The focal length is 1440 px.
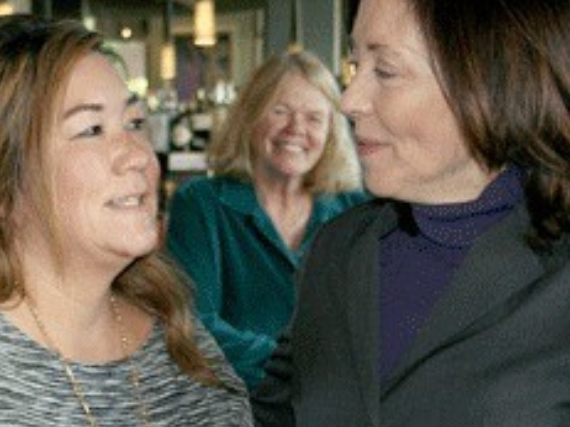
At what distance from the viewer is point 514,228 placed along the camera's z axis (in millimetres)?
1790

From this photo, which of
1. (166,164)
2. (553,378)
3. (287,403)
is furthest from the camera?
(166,164)

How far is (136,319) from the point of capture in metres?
2.04

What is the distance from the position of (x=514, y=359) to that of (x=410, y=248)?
0.26 m

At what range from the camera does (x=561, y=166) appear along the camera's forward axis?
1795 millimetres

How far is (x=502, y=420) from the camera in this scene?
5.49 feet

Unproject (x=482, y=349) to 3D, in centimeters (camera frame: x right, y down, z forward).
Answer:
(23, 16, 172)

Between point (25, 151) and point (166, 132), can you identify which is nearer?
point (25, 151)

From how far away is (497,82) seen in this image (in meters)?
1.80

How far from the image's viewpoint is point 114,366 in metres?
1.92

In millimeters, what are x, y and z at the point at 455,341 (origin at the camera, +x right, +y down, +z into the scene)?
(205, 155, 1743)

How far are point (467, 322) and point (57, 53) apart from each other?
0.65m

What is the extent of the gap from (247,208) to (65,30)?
1.87m

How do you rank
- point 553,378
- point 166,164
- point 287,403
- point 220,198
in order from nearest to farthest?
point 553,378 < point 287,403 < point 220,198 < point 166,164

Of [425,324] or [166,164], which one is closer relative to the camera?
[425,324]

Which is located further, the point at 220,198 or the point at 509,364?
the point at 220,198

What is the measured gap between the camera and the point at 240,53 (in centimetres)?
2836

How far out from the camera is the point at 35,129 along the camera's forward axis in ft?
6.29

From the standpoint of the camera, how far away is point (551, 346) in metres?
1.69

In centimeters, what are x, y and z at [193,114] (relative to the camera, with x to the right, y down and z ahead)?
(-73, -79, 1157)

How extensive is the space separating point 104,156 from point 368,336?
427 millimetres

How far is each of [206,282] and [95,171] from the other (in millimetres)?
1864

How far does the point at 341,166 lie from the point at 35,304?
7.39 feet
